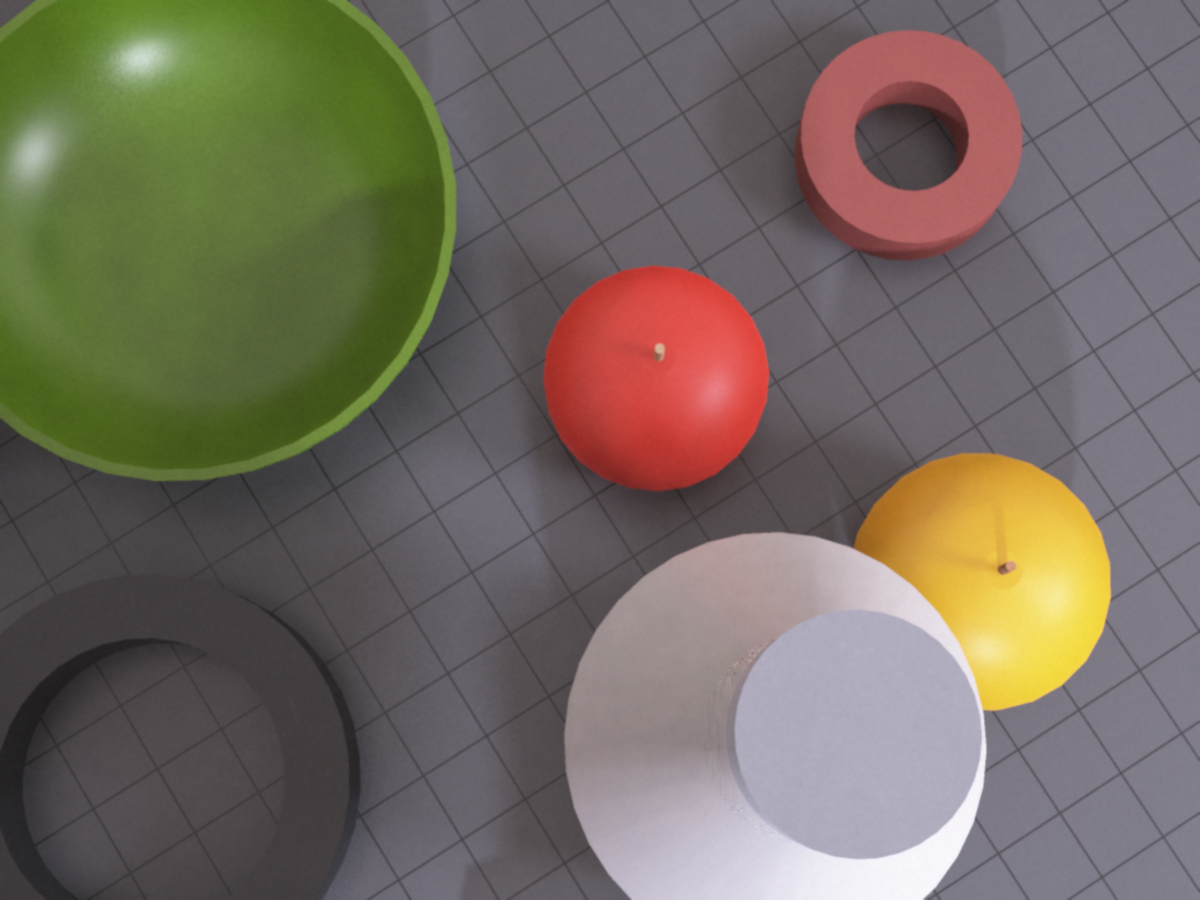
Pick the nearer of the bottle seen at (799, 734) and the roll of tape seen at (935, 89).
=> the bottle
Tell me the width of the roll of tape seen at (935, 89) in the real world. No need to be exact.
=> around 6 centimeters
